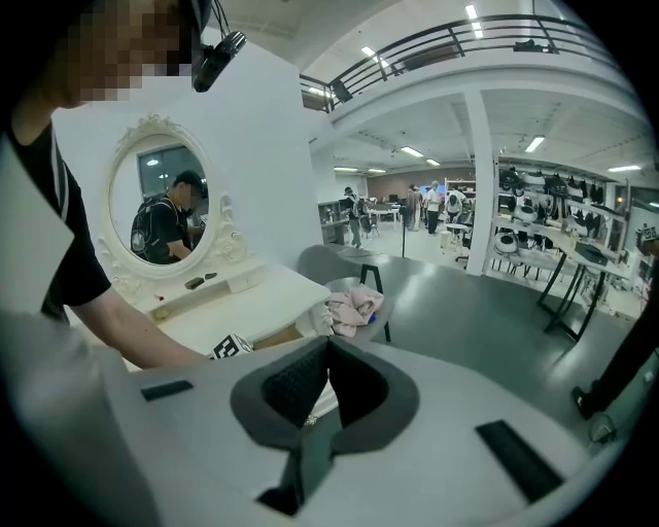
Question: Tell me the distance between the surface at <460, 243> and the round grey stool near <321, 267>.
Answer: They're about 13.0ft apart.

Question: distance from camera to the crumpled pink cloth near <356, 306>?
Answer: The crumpled pink cloth near <356, 306> sits about 2.6ft away.

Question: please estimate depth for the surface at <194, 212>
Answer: I'd say 1.8ft.

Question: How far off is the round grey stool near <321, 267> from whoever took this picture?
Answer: I'd say 3.4ft.

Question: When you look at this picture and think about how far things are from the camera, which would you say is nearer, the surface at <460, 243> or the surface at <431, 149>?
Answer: The surface at <460, 243> is in front.

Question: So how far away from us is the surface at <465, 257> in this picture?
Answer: It's 8.3ft away.

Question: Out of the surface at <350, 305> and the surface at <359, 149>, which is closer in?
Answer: The surface at <350, 305> is closest.

